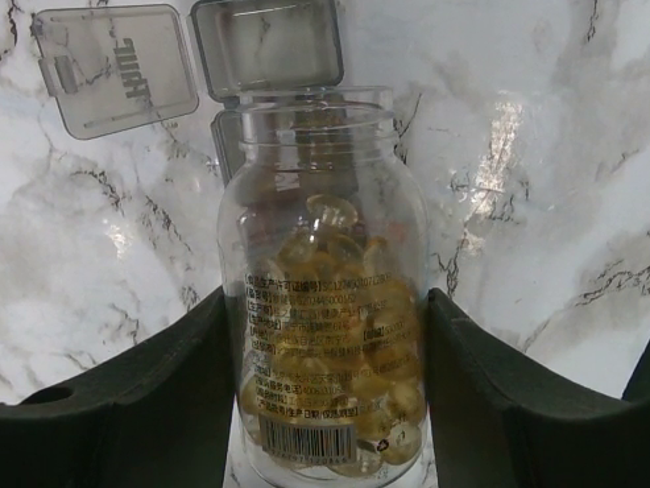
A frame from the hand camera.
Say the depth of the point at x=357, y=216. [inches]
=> 4.3
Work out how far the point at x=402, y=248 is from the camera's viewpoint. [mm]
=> 114
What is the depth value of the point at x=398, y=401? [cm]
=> 11.9
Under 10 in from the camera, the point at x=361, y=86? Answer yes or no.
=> Yes
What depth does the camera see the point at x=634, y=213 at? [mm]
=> 167
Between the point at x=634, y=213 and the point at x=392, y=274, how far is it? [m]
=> 0.107
